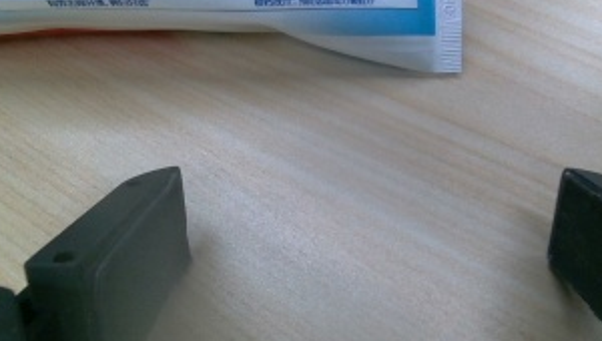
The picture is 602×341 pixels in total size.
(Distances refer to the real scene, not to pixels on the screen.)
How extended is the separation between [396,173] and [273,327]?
0.048 meters

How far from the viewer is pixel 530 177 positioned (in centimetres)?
10.9

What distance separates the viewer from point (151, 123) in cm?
12.5

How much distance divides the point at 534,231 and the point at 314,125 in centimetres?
6.3

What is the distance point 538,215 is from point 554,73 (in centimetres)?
4.6

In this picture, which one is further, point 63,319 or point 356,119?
point 356,119

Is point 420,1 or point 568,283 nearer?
point 568,283

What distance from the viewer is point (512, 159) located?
0.111 meters

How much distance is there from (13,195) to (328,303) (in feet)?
0.293

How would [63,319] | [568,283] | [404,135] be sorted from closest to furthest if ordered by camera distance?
[63,319] → [568,283] → [404,135]

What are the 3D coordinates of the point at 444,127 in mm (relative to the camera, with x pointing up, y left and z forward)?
(12, -39, 117)

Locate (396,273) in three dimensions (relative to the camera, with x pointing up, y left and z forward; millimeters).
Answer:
(-24, -22, 101)

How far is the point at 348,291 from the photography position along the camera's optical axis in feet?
0.328

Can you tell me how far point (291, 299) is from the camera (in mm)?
100

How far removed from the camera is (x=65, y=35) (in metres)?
0.145

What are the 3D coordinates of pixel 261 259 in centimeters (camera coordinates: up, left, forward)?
(-2.1, 0.9, 10.5)

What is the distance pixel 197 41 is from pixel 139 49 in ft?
0.061

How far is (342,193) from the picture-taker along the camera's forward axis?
0.111 meters

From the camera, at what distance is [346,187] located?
111 mm

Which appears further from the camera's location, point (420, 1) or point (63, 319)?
point (420, 1)

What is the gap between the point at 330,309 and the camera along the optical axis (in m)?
0.099

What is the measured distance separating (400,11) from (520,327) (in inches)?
3.46

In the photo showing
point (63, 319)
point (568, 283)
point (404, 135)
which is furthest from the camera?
point (404, 135)
